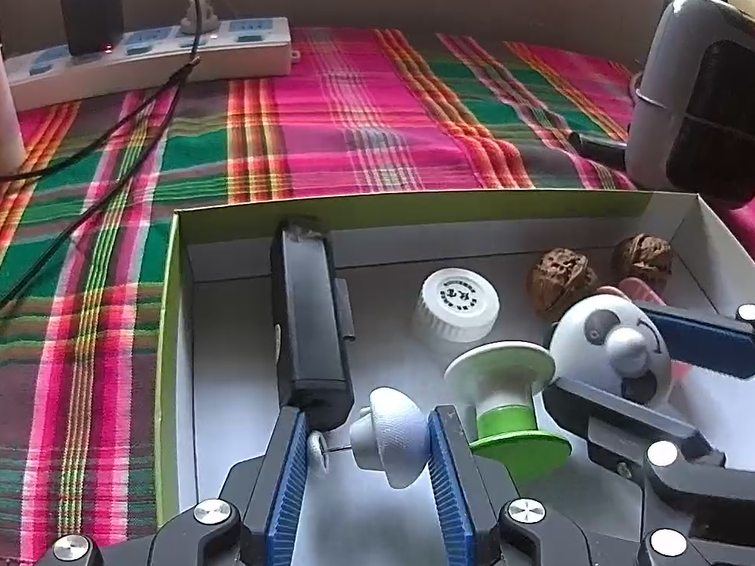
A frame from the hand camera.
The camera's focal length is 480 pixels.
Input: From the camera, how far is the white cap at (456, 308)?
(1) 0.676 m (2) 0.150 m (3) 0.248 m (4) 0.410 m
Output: 2
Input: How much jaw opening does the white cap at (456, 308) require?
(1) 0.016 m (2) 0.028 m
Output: 2
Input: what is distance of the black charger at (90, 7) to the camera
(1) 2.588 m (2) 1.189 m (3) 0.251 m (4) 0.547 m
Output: 3
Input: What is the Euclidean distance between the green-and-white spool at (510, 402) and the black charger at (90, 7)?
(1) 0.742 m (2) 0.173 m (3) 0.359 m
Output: 3
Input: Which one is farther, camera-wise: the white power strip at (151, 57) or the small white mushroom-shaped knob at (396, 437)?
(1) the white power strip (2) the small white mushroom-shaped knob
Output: 1
